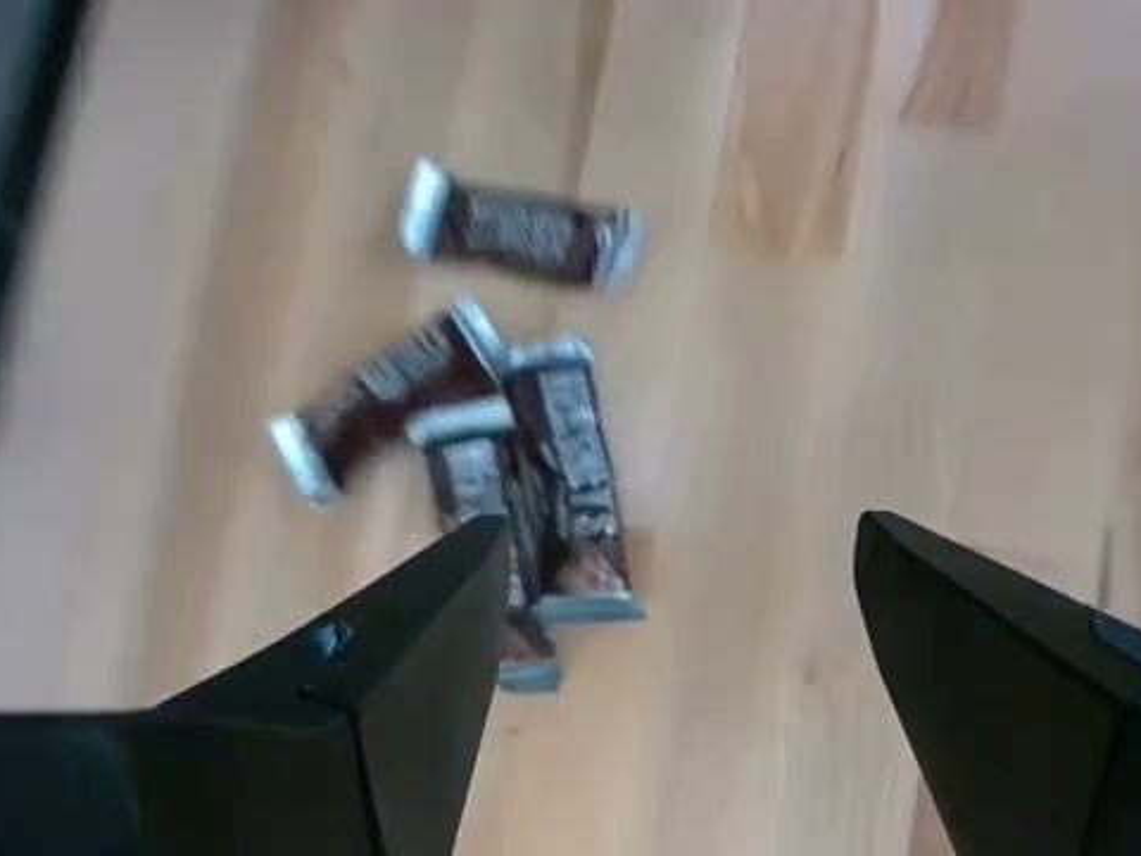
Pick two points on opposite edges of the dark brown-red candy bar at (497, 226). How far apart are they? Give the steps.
Physical size ≈ 7.6 cm
Opposite edges: (406, 204), (637, 260)
Size in the image = √((637 − 406)² + (260 − 204)²) = 238 px
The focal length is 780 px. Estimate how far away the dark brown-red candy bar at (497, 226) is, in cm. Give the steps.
Depth = focal length × physical size / size in the image = 780 × 7.6 / 238 = 24.9 cm
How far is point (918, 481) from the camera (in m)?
0.233
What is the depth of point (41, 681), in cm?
24.5
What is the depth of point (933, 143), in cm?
24.6
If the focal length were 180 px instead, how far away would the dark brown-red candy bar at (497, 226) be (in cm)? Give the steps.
Depth = focal length × physical size / size in the image = 180 × 7.6 / 238 = 5.7 cm
